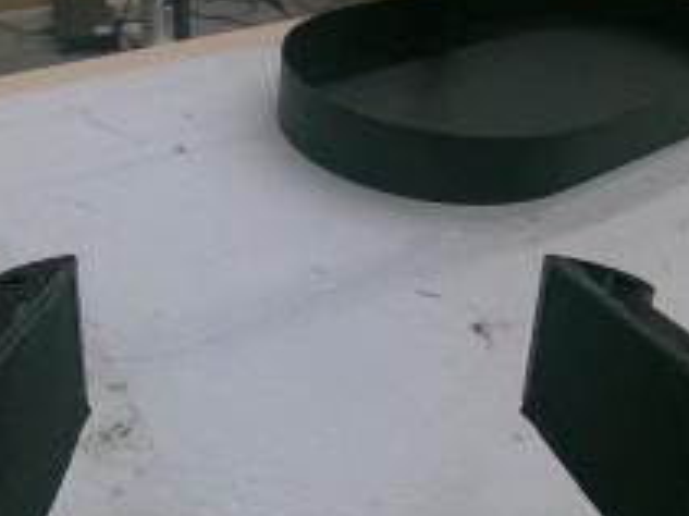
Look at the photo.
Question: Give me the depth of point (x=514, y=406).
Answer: 210 millimeters

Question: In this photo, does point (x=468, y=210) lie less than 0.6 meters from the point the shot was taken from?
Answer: yes

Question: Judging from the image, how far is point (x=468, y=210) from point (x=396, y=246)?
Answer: 42 millimeters

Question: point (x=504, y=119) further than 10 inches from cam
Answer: yes

